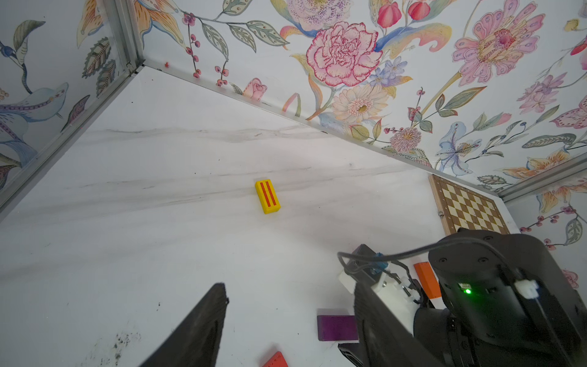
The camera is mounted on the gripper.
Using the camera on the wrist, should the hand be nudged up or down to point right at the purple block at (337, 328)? down
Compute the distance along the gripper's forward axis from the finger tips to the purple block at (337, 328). ~0.110 m
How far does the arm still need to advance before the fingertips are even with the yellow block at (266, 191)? ~0.260 m
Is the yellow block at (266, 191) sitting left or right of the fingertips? left
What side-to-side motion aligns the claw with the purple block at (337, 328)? 0.067 m to the right
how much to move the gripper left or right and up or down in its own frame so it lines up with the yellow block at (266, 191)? 0.045 m to the left, 0.100 m down
